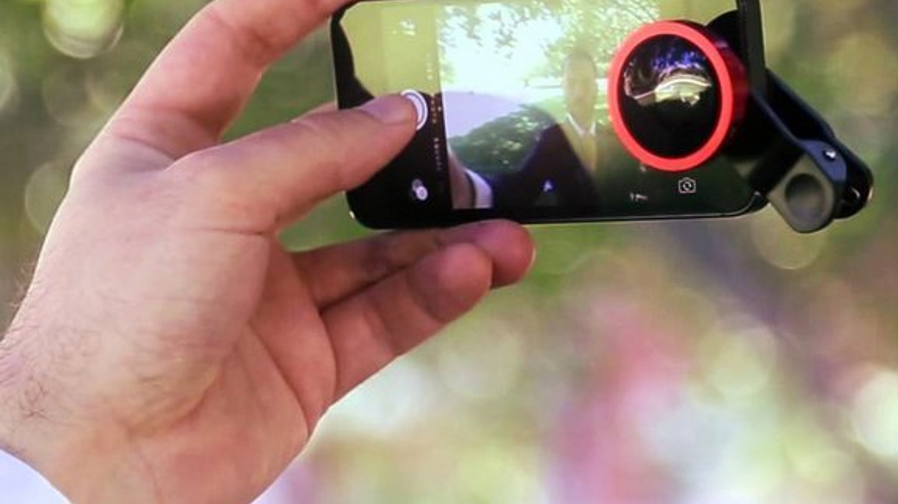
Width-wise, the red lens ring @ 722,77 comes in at three centimetres.
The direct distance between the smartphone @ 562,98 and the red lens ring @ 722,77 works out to six centimetres.
